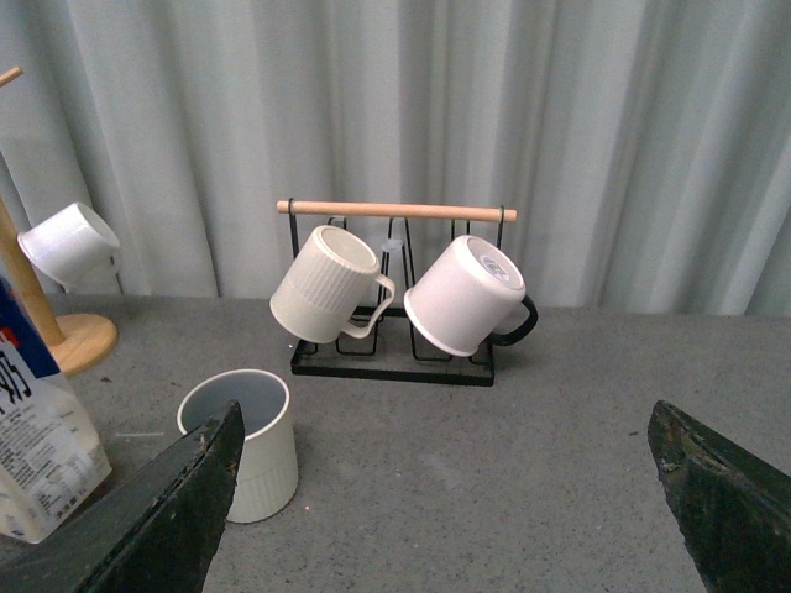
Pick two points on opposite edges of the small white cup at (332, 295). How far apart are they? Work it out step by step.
Actual size ≈ 11.5 cm
Opposite edges: (305, 339), (366, 244)
Size in the image = √((366 − 305)² + (339 − 244)²) = 113 px
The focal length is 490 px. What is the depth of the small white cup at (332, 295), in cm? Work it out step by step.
Distance = focal length × actual size ÷ size in the image = 490 × 11.5 ÷ 113 = 49.9 cm
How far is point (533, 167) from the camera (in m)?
0.640
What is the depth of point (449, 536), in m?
0.382
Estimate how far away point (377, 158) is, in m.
0.605
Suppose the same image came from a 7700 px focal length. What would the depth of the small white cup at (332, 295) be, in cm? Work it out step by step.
Distance = focal length × actual size ÷ size in the image = 7700 × 11.5 ÷ 113 = 783.6 cm
